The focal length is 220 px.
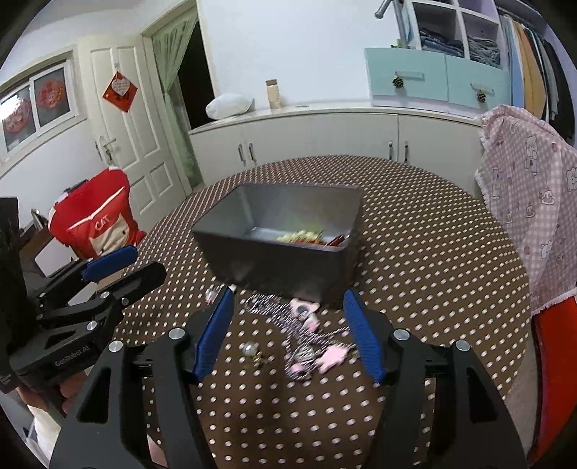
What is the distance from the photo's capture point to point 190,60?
1548mm

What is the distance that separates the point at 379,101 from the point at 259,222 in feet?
2.950

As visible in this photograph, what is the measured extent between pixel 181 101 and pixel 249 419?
2.775 meters

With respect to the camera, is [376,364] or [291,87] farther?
[291,87]

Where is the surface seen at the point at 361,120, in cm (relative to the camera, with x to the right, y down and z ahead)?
(30.7, -48.3, 81.2)

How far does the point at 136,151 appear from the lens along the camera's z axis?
1518mm

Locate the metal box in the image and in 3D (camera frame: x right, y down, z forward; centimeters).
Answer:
(288, 248), at (0.1, 0.9, 15.2)

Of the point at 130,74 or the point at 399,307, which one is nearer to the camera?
the point at 399,307

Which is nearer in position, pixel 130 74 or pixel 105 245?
pixel 105 245

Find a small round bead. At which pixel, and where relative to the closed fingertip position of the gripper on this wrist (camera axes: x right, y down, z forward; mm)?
[249,348], offset (-31, 51, 27)

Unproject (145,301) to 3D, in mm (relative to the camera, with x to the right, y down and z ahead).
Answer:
(-166, 76, 213)

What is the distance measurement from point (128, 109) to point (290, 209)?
80.11 inches

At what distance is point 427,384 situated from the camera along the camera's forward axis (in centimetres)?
10.7

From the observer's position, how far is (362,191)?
0.645 ft

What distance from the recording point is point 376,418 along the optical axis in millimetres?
100

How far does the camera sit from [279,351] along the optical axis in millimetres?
156

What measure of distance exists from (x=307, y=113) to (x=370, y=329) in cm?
98.4

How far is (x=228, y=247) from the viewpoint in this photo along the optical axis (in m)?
0.179

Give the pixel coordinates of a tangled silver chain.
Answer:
[288, 318]

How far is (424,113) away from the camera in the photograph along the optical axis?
679 mm
